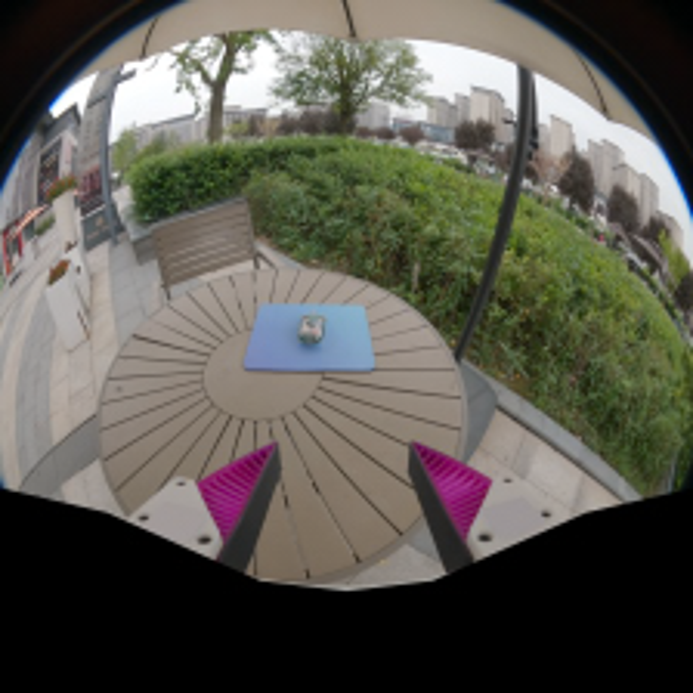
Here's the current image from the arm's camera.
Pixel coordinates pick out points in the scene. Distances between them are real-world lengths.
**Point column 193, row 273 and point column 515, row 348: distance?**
Approximately 180.5 cm

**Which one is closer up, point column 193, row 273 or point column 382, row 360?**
Point column 382, row 360

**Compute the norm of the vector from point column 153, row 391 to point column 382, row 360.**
Approximately 48.3 cm

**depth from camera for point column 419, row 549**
Approximately 87.7 cm

